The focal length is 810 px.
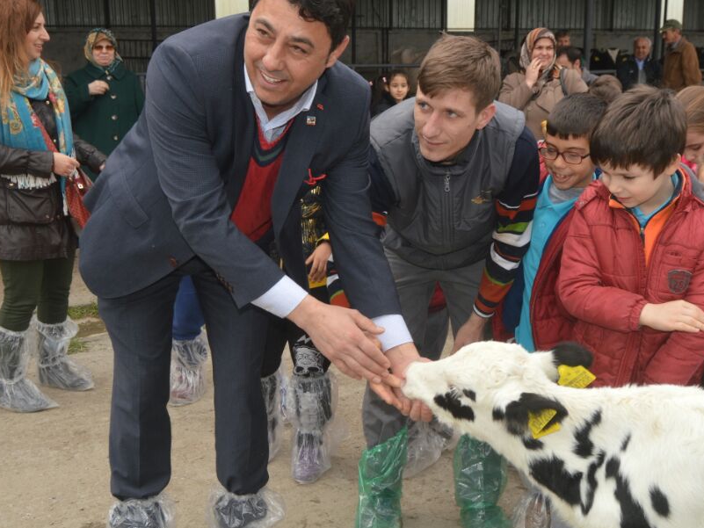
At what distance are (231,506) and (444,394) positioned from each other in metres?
0.86

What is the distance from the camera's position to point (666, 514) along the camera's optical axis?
219 cm

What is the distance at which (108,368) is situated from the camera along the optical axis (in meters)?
4.82

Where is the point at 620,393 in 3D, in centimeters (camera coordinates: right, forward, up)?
(79, 238, -38)

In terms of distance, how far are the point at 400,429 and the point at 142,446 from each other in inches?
38.2

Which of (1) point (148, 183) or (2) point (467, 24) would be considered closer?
(1) point (148, 183)

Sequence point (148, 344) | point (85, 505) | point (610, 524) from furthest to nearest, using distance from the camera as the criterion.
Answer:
point (85, 505), point (148, 344), point (610, 524)

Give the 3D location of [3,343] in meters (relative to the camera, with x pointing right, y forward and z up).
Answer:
(-1.80, 4.19, -0.41)

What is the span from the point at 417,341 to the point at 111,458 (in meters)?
1.32

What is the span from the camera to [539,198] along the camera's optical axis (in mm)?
3174

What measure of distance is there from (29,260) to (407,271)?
2.06m

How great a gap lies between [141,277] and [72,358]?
2.69 metres

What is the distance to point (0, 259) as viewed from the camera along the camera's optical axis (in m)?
4.20

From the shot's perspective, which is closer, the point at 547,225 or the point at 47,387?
the point at 547,225

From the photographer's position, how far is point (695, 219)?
265cm

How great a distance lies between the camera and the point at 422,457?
12.1 ft

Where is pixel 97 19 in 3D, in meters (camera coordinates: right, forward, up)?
(-7.98, 25.65, 7.68)

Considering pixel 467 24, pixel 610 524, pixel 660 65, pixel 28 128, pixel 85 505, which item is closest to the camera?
pixel 610 524

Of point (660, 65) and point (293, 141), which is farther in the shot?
point (660, 65)

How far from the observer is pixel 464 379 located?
94.8 inches

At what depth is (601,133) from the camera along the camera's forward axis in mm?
2677

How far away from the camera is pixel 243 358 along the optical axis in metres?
2.65

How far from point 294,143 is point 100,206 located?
0.66 meters
